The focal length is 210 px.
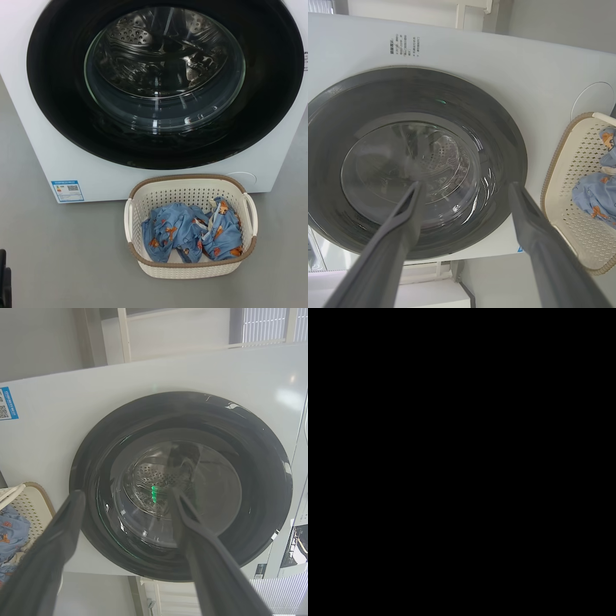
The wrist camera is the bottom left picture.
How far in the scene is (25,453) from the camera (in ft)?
1.48

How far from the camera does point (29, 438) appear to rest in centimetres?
43.4

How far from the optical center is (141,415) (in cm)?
37.5

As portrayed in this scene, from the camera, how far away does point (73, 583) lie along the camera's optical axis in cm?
88.2

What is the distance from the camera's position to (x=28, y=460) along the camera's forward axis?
0.46 metres

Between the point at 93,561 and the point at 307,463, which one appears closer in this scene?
the point at 307,463

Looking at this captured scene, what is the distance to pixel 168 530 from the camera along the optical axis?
22.36 inches

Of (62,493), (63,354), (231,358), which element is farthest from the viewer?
(63,354)

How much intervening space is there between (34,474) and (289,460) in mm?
552

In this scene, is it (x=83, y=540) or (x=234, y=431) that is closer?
(x=234, y=431)

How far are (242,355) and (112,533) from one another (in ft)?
1.49

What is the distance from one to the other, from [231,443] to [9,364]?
0.61 metres

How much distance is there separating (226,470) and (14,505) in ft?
1.65

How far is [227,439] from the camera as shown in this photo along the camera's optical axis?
1.315 ft

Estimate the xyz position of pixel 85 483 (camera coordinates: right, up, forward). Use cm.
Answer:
(-14.8, -4.7, 44.3)

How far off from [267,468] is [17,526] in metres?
0.52

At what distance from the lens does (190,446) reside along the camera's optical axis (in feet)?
1.47

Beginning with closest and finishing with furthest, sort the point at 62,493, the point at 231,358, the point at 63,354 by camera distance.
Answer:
the point at 231,358, the point at 62,493, the point at 63,354

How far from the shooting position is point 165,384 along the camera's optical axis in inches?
14.72

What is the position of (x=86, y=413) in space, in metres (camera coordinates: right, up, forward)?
(-0.131, 0.094, 0.402)

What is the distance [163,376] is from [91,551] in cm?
50.4

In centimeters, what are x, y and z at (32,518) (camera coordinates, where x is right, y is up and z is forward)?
(-30.9, -14.5, 51.1)

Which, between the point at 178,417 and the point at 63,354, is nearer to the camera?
the point at 178,417
